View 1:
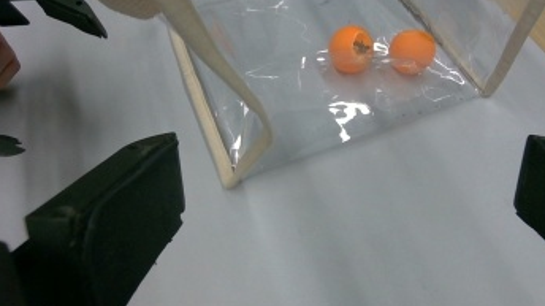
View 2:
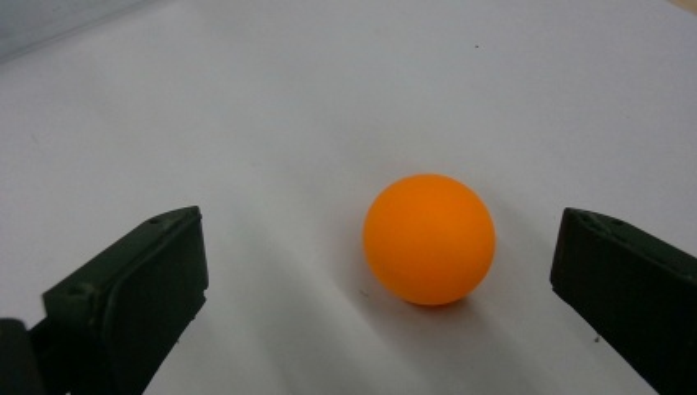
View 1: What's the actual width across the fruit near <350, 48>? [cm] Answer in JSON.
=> {"estimate_cm": 4.0}
